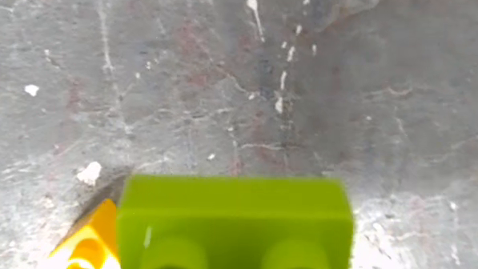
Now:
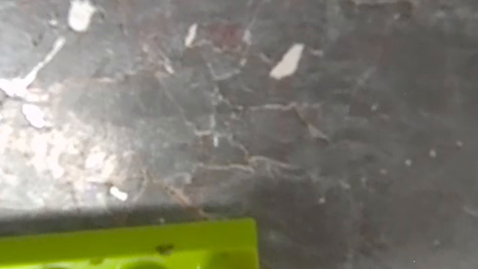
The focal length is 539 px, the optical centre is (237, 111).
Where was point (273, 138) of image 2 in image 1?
out of view
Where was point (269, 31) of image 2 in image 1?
out of view
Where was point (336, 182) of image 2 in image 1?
out of view
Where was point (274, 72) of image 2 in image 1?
out of view
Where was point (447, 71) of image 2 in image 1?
out of view
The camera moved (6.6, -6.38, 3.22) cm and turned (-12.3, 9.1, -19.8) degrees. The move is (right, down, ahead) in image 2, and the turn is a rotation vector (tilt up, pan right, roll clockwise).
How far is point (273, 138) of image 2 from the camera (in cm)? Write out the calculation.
Match in image 1: out of view, so can't triangulate
Estimated depth: about 10.1 cm
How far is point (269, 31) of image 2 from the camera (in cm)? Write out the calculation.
Match in image 1: out of view, so can't triangulate
Estimated depth: about 9.3 cm
